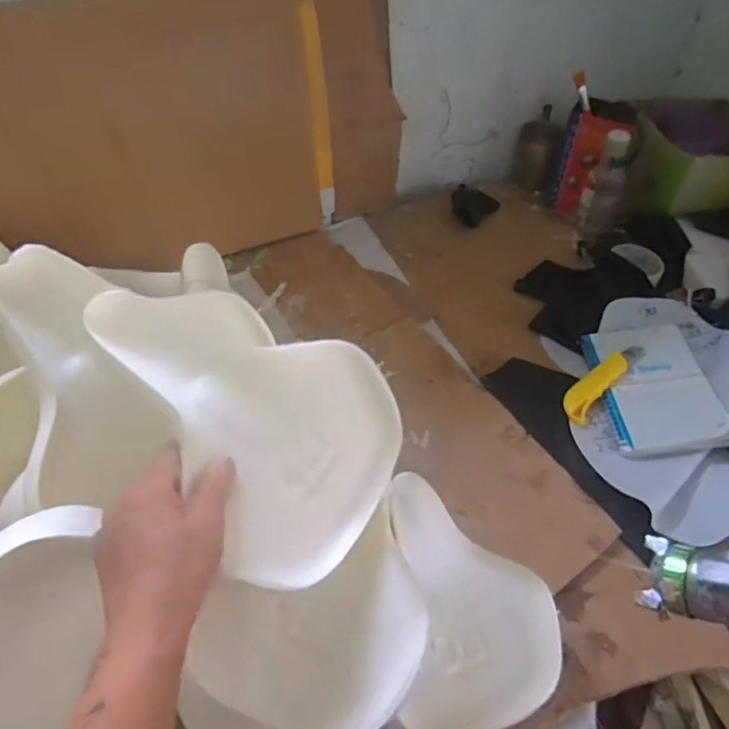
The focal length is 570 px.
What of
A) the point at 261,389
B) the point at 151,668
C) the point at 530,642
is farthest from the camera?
the point at 530,642

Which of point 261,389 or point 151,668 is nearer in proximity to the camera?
point 151,668

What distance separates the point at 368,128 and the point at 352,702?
823 mm

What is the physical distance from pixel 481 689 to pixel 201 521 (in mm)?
339

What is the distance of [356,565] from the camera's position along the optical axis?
459 millimetres

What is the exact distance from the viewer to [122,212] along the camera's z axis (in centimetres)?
84.1

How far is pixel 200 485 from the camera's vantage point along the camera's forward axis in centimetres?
39.3

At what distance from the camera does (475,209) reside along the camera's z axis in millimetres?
1010

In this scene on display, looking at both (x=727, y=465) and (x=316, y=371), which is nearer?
(x=316, y=371)

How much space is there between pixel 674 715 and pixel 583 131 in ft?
3.463

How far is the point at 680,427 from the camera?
720mm

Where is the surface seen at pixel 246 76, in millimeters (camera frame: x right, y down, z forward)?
(-171, -419, 810)

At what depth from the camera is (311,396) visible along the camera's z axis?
463mm

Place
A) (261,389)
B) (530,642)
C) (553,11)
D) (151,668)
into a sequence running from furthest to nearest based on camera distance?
(553,11)
(530,642)
(261,389)
(151,668)

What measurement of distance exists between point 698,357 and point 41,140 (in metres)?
0.936

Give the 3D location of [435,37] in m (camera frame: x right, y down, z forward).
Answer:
(0.122, -0.560, 0.930)

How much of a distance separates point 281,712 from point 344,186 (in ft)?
2.628

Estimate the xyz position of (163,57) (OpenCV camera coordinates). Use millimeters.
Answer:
(-270, -415, 756)

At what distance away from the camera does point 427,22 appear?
2.955 ft

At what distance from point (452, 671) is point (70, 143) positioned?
78.0 centimetres

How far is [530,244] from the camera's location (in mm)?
999

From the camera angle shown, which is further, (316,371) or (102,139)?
(102,139)

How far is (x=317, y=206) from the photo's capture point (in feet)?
3.252
